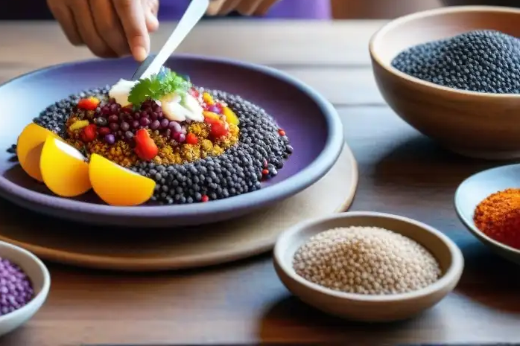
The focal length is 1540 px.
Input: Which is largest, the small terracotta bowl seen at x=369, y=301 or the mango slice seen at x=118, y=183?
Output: The small terracotta bowl
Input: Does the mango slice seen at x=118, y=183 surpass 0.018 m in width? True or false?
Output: True
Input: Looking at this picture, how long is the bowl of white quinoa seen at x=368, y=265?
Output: 0.123 m
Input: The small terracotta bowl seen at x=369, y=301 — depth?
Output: 0.972 m
